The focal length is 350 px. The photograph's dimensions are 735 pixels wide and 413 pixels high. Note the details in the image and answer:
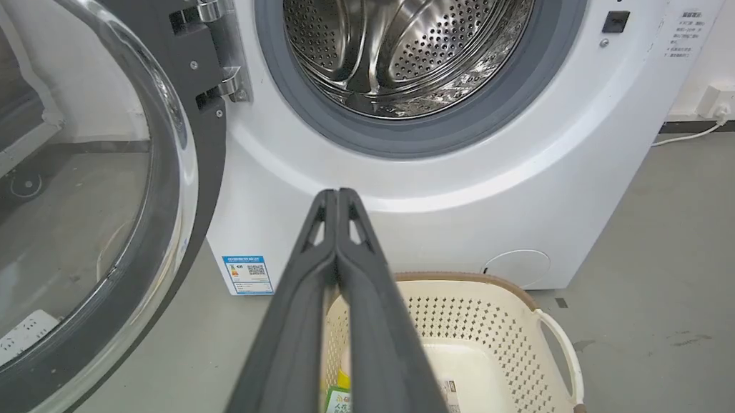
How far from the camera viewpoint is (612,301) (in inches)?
26.24

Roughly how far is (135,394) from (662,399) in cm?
80.8

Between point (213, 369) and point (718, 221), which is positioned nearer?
point (213, 369)

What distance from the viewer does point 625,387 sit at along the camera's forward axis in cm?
55.8

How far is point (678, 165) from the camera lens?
0.947 meters

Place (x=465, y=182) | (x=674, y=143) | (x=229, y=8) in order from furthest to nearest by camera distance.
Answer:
(x=674, y=143)
(x=465, y=182)
(x=229, y=8)

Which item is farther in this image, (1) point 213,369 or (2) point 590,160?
(1) point 213,369

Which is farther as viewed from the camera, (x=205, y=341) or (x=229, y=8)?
(x=205, y=341)

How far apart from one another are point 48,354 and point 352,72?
0.677 meters

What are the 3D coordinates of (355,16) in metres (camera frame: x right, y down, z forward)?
(-0.024, -0.379, 0.665)

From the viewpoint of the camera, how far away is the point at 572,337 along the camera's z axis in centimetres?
61.8

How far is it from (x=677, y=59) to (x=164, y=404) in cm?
80.7

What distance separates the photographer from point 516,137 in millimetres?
445

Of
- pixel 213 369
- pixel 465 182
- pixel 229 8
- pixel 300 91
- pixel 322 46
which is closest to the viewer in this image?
pixel 229 8

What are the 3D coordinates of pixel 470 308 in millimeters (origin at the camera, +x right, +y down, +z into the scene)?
(156, 155, 556)

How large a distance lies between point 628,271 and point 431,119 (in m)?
0.548

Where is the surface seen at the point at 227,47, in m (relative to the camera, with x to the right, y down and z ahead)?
(-0.149, -0.168, 0.346)

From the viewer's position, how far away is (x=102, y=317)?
0.265 meters

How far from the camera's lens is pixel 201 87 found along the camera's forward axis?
0.312 m

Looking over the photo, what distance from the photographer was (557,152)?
44.8 centimetres

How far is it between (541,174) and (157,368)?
66.3 centimetres

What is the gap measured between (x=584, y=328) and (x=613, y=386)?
96mm

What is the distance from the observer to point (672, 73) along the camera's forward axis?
0.373 m
